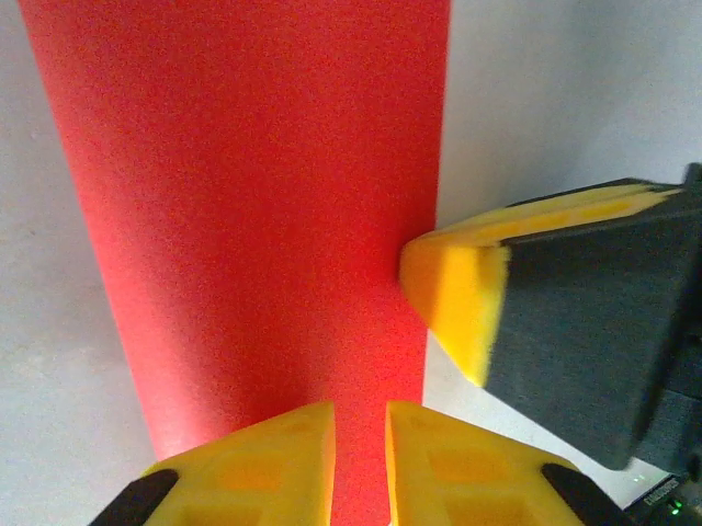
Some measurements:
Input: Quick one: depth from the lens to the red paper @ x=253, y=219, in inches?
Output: 3.9 in from the camera.
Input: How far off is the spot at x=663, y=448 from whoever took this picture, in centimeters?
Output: About 9.4 cm from the camera.
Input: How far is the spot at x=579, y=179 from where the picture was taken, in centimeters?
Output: The spot at x=579, y=179 sits about 15.3 cm away.
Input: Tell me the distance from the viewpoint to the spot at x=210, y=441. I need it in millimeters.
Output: 116 mm from the camera.
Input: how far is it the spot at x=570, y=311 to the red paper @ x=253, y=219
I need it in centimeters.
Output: Approximately 7.1 cm.
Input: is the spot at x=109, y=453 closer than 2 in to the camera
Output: no
